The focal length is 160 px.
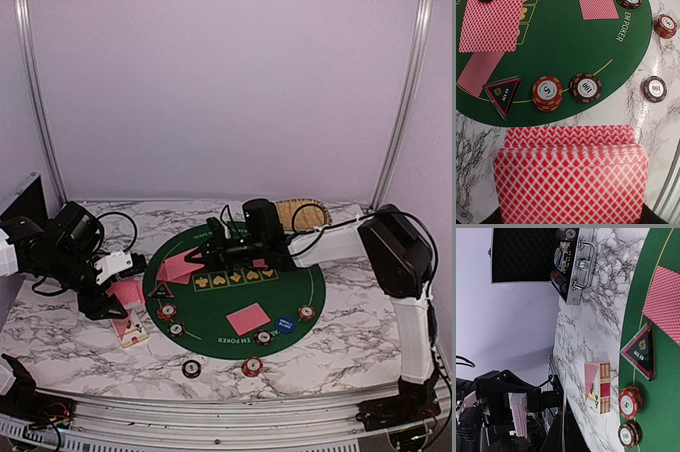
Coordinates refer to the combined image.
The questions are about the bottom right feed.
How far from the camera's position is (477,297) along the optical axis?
507 millimetres

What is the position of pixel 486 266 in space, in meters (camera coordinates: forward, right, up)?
(0.468, -0.281, 0.257)

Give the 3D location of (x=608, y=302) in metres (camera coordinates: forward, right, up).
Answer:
(0.267, 0.070, 0.064)

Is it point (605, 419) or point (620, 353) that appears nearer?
point (620, 353)

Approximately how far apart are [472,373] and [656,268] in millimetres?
768

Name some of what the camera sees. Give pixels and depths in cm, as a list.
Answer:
- open case (524, 256): 45.4 cm

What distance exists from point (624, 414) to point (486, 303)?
21.94 inches

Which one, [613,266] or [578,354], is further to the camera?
[578,354]

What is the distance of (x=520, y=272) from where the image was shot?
1.565 ft

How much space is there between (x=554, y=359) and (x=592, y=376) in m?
0.374

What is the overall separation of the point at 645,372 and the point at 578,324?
245 mm

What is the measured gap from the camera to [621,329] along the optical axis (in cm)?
23.1

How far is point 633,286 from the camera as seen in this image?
20.1cm

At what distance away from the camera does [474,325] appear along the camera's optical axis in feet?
1.803

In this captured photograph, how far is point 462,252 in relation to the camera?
1.358ft

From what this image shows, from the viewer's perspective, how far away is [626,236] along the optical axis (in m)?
0.200

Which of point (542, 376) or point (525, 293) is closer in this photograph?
point (525, 293)

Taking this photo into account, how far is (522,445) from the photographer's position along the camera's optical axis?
2.774m
